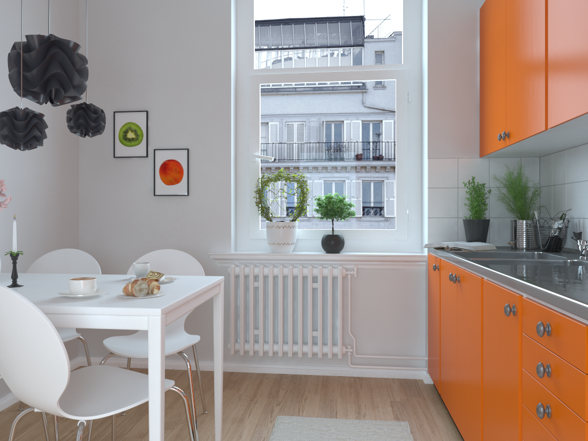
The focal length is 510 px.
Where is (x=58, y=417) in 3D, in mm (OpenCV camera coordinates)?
(-1148, 1059, 2657)

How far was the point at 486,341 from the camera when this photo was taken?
74.3 inches

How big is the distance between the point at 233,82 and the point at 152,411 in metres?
2.47

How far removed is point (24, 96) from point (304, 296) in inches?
81.4

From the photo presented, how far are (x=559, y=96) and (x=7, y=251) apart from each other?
9.24 ft

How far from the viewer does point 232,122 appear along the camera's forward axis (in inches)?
137

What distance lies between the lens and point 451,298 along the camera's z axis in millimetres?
2488

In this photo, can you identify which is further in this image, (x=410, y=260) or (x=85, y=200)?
(x=85, y=200)

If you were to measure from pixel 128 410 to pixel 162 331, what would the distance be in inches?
56.6

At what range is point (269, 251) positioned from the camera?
3566 mm

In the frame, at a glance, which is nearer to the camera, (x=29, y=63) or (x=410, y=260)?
(x=29, y=63)

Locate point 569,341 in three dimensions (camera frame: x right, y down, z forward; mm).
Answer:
(679, 295, 1186)

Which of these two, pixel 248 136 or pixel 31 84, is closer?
pixel 31 84

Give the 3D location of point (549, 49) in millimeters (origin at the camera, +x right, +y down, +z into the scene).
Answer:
(1107, -679, 2083)

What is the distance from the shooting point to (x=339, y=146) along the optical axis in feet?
11.6

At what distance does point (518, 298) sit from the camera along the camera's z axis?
153 cm

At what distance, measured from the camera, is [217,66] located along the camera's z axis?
3465mm

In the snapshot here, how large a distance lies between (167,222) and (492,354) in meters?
2.33

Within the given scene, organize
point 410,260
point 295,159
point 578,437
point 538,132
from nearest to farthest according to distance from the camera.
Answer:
1. point 578,437
2. point 538,132
3. point 410,260
4. point 295,159

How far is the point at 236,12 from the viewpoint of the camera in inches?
142

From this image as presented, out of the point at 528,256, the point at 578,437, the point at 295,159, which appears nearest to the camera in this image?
the point at 578,437

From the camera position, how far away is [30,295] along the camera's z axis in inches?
71.7

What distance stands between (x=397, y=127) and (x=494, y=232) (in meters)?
0.93
